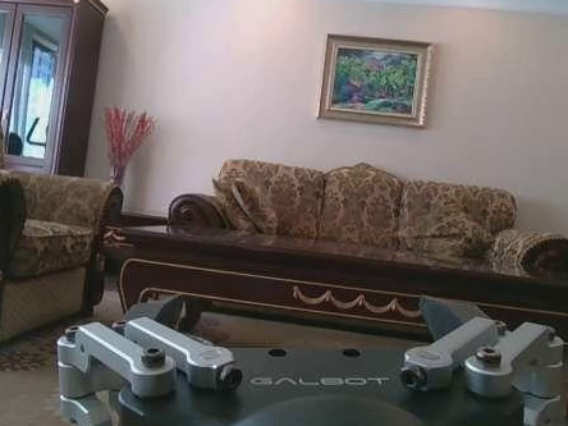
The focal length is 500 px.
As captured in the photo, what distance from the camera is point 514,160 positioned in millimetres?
3625

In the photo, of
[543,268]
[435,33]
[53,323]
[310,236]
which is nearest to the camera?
[53,323]

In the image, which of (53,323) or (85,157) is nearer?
(53,323)

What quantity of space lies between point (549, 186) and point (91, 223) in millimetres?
3090

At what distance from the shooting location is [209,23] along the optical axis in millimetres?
3849

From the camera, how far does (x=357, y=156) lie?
12.263ft

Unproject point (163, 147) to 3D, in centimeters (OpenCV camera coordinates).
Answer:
(-94.0, -51.1, 386.9)

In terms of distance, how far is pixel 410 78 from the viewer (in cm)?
369.1

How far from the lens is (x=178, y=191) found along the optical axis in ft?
12.49

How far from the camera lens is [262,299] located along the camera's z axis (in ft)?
5.57

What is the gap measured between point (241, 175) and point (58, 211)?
1381mm

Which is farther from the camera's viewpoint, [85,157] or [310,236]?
[85,157]

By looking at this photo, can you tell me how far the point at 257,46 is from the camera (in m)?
3.81

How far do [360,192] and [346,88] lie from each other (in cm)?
84.7

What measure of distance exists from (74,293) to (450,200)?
2343 millimetres

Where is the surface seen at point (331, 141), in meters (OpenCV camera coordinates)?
(0.361, -0.542, 3.757)

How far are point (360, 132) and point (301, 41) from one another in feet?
2.74

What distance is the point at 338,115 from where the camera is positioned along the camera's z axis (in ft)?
12.27

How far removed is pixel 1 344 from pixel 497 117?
3.38m

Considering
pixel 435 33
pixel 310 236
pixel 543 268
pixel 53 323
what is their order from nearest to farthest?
pixel 53 323 → pixel 543 268 → pixel 310 236 → pixel 435 33

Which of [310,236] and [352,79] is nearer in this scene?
[310,236]

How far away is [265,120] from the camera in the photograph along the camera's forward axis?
3.80 meters

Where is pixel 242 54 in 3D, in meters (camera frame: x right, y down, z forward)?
(-0.321, -1.232, 3.822)
